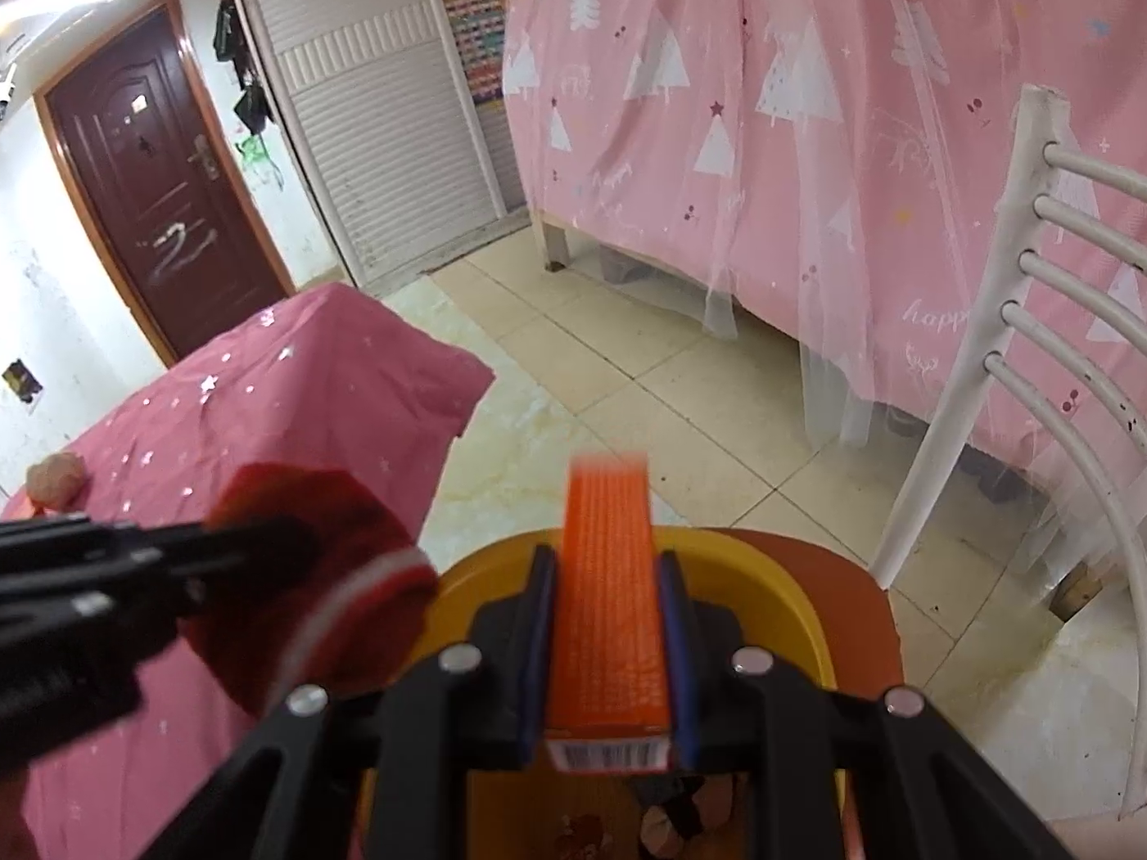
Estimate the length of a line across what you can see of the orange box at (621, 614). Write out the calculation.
Physical size ~ 2.1 cm
Edges: (555, 614), (660, 614)
Size in pixels = 660 - 555 = 105 px
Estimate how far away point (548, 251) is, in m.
1.784
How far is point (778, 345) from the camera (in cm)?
130.4
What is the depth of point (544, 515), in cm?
109.1
